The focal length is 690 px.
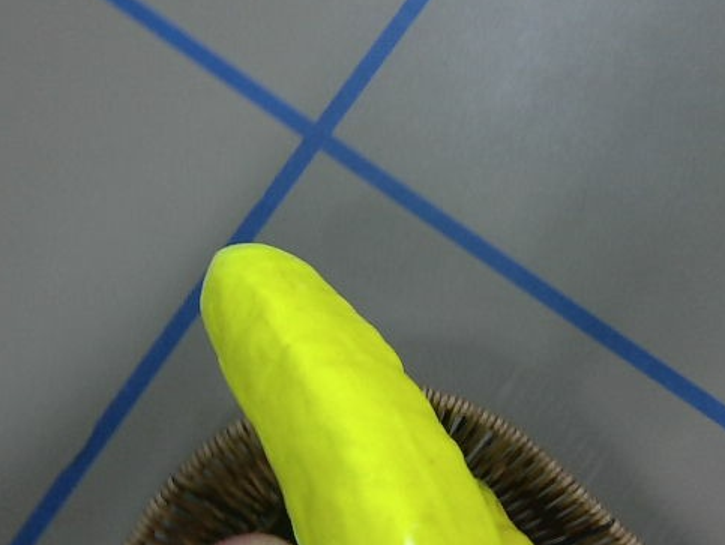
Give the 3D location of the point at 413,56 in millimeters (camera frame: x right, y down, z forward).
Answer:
(27, -115, 369)

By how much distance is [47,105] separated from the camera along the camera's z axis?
0.365 metres

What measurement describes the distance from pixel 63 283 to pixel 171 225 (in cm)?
6.1

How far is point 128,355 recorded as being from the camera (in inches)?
13.75

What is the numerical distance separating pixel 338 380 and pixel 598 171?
0.831ft

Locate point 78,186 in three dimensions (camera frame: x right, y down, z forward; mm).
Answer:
(-146, -44, 360)

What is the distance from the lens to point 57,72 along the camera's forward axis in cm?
36.7

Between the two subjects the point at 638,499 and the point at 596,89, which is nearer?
the point at 638,499

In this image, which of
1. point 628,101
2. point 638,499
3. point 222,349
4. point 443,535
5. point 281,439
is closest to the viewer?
point 443,535

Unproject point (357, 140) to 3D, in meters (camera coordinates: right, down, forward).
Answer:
(-0.002, -0.069, 0.363)

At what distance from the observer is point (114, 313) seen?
352 mm

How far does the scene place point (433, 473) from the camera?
141 mm

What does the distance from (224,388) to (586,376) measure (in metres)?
0.183

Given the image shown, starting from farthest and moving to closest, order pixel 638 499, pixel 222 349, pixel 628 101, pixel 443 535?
pixel 628 101 > pixel 638 499 > pixel 222 349 > pixel 443 535

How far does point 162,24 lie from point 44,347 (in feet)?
0.588

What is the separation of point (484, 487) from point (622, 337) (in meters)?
0.107

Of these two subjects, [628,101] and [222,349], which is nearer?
[222,349]

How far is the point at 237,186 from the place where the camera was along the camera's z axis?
360 millimetres

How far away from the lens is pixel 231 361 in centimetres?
18.7

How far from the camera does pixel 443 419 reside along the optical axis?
1.032ft

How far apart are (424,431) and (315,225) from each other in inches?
8.62

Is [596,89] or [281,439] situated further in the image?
[596,89]

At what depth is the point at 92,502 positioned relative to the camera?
0.340 metres
